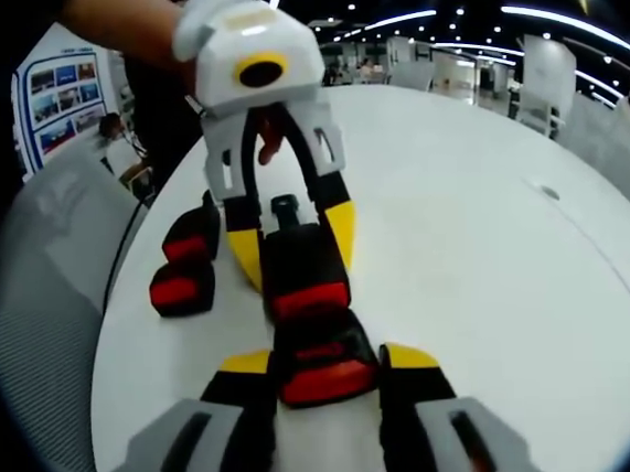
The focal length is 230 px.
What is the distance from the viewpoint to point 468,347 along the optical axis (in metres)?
0.110

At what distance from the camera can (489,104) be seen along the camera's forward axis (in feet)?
11.584

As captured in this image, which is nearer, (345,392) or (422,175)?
(345,392)

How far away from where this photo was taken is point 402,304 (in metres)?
0.143

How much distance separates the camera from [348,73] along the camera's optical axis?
14.862 ft

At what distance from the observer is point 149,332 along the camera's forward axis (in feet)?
0.476

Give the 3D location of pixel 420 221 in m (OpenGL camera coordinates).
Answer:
(0.100, 0.015, -0.205)

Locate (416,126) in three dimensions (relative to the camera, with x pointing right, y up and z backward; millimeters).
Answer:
(230, 255, -456)

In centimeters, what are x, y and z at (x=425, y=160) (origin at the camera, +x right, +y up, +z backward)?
(16.4, 11.5, -30.9)

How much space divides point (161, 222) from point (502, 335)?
390 millimetres

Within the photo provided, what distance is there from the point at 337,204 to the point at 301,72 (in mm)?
88

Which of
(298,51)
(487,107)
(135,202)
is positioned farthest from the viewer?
(487,107)

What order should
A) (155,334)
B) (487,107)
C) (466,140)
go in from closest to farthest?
(155,334) → (466,140) → (487,107)

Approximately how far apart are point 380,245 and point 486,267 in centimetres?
9.4

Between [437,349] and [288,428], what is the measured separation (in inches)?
3.85

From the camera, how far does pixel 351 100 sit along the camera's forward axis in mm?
782

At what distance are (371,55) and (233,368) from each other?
6.508m

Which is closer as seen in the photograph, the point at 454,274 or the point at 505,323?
the point at 505,323

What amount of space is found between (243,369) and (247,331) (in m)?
0.065

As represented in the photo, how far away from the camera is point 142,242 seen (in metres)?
0.248

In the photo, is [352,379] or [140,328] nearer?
[352,379]

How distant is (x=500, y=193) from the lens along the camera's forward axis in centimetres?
22.8

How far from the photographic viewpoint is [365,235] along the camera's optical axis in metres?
0.200
